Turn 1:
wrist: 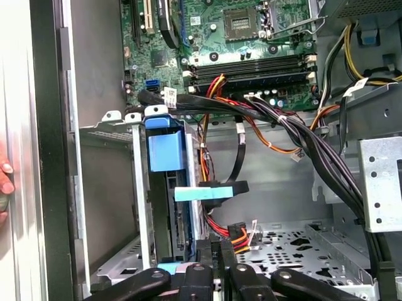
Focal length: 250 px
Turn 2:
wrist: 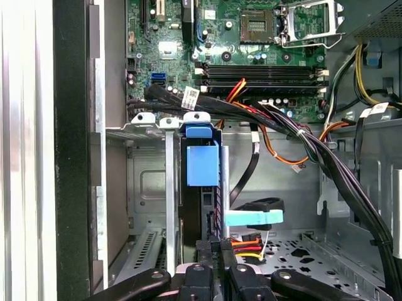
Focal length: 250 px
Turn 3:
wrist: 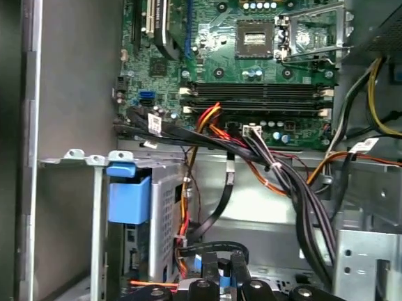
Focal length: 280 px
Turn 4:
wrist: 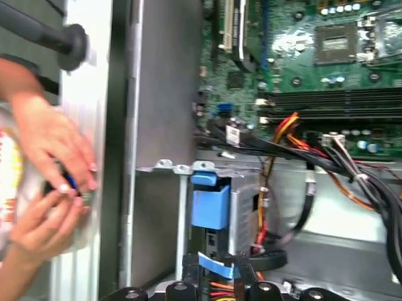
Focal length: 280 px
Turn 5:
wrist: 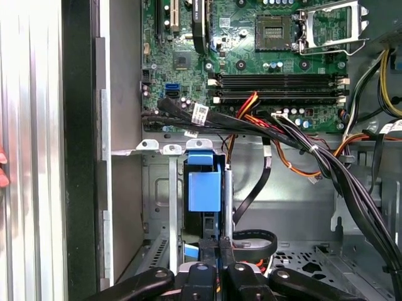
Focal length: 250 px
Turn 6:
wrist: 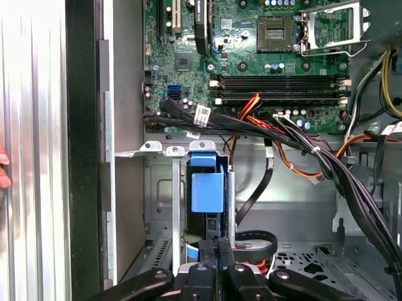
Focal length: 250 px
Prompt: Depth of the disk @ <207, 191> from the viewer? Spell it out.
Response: Six inches

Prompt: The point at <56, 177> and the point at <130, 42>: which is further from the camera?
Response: The point at <56, 177>

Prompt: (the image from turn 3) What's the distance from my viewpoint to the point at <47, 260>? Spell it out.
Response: Nine inches

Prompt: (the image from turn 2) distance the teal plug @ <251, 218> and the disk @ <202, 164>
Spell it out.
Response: Two inches

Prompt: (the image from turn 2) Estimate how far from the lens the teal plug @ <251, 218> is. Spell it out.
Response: Five inches

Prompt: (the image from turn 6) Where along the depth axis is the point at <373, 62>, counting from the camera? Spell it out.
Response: Twelve inches

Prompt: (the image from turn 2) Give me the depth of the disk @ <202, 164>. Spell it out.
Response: Six inches

